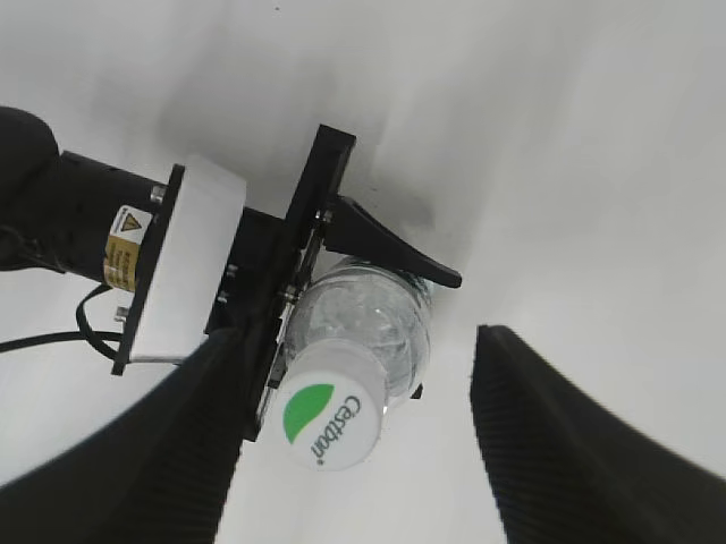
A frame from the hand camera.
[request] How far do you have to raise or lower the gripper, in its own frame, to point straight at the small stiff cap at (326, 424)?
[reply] Down: 0.028 metres.
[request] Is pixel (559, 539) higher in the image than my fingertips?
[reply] No.
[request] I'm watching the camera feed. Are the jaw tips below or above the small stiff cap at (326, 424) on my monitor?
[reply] Above.
